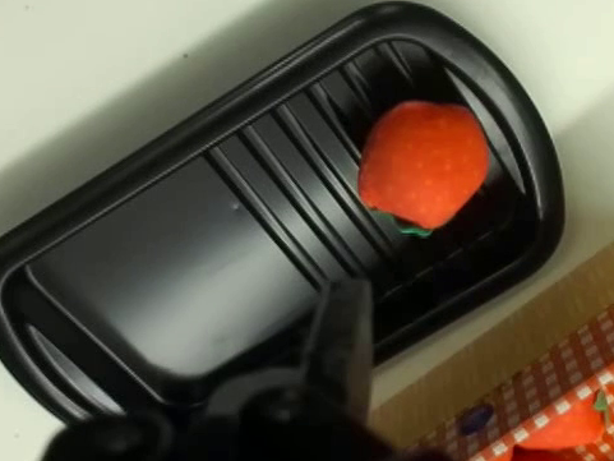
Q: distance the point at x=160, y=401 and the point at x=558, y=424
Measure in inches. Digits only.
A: 7.7
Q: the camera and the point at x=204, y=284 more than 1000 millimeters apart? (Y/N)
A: N
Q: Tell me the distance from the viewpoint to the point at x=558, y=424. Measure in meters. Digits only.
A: 0.438
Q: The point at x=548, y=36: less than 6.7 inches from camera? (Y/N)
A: N
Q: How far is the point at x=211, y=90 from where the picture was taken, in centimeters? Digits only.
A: 40.4
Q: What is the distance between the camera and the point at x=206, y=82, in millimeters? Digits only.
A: 402
